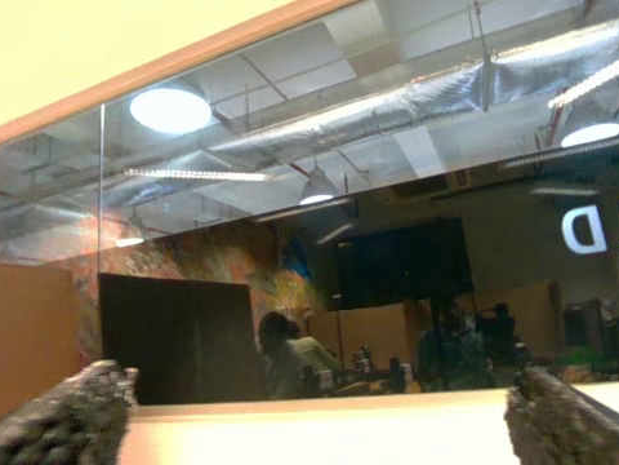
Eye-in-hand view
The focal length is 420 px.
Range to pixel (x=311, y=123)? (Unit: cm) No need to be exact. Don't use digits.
Ninety-nine centimetres
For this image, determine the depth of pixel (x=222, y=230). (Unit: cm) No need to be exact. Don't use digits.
One hundred five centimetres
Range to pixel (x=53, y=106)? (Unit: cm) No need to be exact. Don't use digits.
One hundred eight centimetres
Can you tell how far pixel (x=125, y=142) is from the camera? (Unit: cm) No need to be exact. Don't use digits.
One hundred thirteen centimetres
